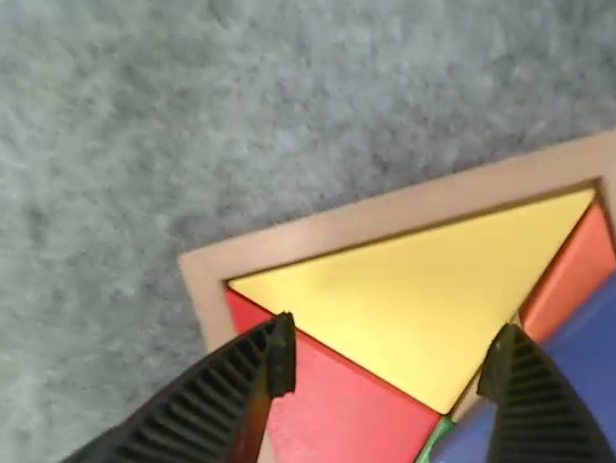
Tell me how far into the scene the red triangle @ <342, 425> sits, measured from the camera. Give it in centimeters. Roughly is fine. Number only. 14
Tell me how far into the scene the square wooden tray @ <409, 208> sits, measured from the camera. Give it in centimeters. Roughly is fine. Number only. 13
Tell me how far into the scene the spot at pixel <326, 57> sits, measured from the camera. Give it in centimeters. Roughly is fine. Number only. 14
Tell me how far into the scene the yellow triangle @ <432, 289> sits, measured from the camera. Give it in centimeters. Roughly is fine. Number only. 13
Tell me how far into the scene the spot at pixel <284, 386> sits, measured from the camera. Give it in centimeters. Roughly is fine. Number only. 11
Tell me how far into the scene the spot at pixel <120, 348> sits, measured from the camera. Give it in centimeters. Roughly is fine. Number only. 17
